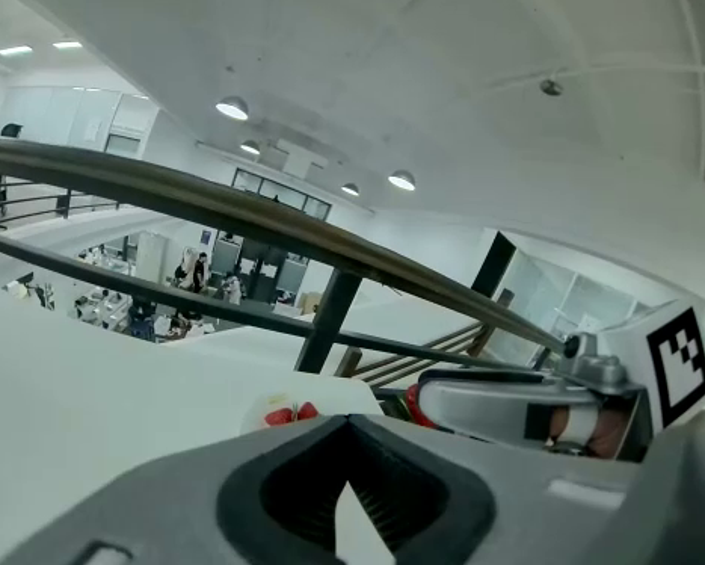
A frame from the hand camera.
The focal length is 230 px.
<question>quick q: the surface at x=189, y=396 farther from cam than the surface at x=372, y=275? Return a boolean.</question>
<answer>false</answer>
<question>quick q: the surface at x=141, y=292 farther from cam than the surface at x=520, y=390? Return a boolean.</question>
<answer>true</answer>
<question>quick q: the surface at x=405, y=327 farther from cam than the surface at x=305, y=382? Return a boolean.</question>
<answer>true</answer>
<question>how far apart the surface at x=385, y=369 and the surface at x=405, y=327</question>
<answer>Estimated: 676mm.</answer>
